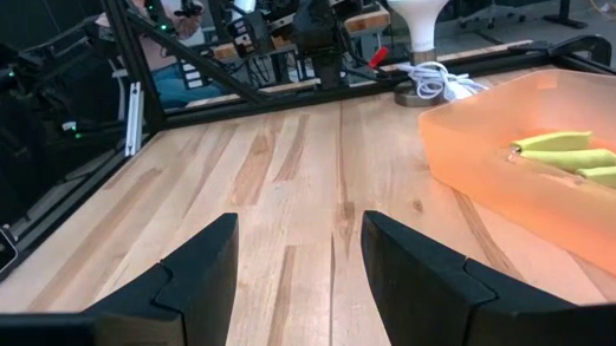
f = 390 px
Q: Should you shift left or right to be lined up with the orange bin located at x=557, y=195? Format: JSON
A: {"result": "right"}
Q: how far till the fingertips are even with the orange bin located at x=557, y=195
(Unit: metres) Format: JSON
A: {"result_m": 0.150}
